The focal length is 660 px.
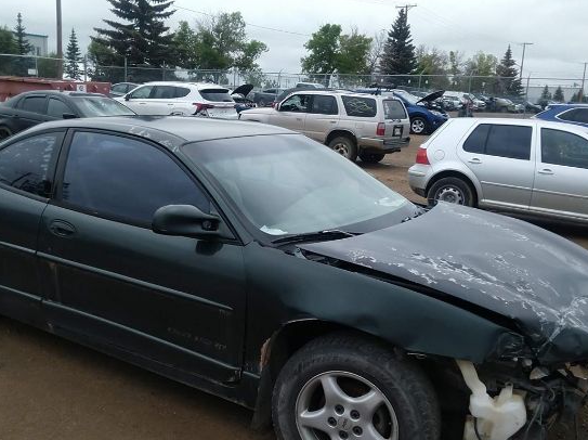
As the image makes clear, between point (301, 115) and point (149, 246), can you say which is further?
point (301, 115)

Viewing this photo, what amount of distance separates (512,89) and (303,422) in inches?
1419

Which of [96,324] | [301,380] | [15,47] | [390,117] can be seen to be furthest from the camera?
[15,47]

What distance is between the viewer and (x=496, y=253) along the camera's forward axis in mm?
3437

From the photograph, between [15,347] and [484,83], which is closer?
[15,347]

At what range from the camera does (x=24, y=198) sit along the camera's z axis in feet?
13.9

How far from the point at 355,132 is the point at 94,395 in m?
12.7

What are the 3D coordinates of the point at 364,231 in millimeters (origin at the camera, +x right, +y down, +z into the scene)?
(383, 63, 3609)

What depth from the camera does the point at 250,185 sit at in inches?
144

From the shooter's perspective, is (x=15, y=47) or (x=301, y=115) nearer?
(x=301, y=115)

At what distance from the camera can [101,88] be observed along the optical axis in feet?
84.4

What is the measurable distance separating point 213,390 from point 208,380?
58 millimetres

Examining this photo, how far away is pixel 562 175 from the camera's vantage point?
8.97 m

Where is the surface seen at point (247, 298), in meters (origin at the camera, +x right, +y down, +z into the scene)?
(-0.23, 0.38, 3.21)

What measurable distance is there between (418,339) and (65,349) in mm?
2677

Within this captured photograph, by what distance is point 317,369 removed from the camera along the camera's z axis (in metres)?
3.03

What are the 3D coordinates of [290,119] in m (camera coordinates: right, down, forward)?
(-0.09, -2.47, 16.41)

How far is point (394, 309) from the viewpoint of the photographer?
9.35 feet

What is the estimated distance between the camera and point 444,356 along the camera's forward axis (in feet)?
8.94

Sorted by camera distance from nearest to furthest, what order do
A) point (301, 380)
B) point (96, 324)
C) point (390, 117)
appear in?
point (301, 380)
point (96, 324)
point (390, 117)

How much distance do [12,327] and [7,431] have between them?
1471mm

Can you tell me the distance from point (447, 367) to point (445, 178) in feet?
23.6

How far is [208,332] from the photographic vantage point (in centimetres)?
336
